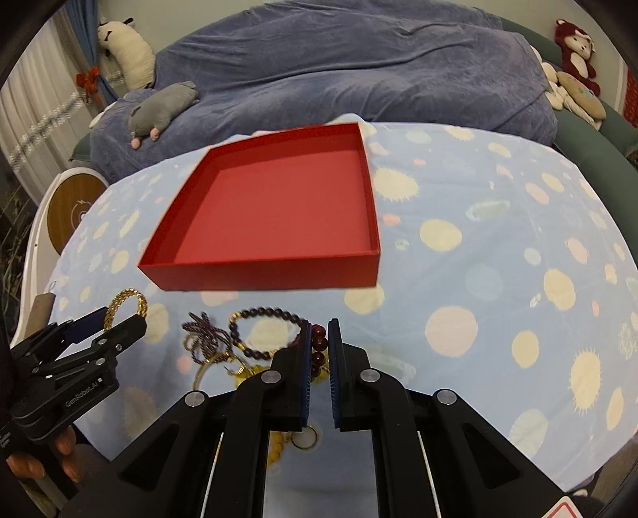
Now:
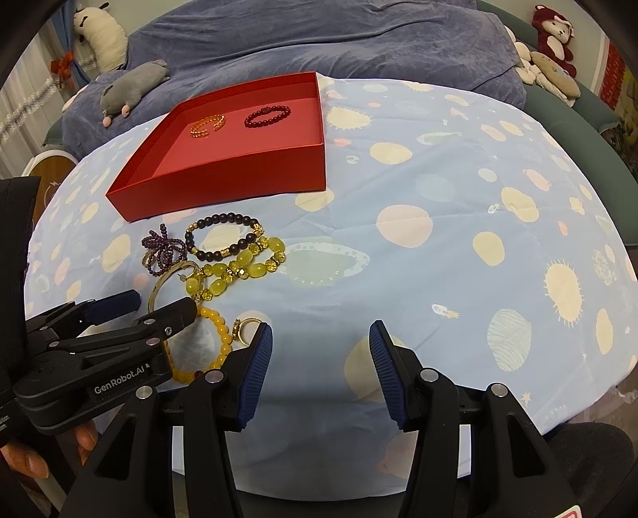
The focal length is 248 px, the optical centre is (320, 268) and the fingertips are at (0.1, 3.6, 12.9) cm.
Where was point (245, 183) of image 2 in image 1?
[293, 278]
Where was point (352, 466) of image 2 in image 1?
out of view
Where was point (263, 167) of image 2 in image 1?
[314, 268]
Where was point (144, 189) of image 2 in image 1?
[180, 270]
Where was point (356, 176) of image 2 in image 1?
[407, 270]
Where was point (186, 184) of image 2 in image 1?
[229, 273]
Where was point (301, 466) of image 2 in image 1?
out of view
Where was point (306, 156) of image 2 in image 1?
[361, 262]
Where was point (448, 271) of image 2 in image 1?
[486, 379]
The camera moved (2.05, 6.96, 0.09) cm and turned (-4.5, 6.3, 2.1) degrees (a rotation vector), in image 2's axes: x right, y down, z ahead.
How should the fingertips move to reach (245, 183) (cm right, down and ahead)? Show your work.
Match in image 1: (293, 278)
Lens distortion: too large to triangulate
Depth by eye: about 20.4 cm
Right of the camera: about -6.6 cm
Down from the camera: about -7.5 cm
Offset = (right, down, depth) - fingertips = (-6.6, -7.5, 20.4) - (0.1, 3.6, 12.9) = (-6.7, -11.1, 7.5) cm
If I closed now, would that point be between the fingertips? no
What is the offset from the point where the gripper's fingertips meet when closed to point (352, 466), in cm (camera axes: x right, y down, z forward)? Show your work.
Match in image 1: out of view, so can't triangulate
Depth by eye: about 11.1 cm
Right of the camera: about 1.9 cm
Down from the camera: about 11.8 cm
Offset = (right, down, depth) - fingertips = (1.9, 11.8, 11.1) - (0.1, 3.6, 12.9) = (1.8, 8.2, -1.8) cm
If I closed now, would that point be between the fingertips? no
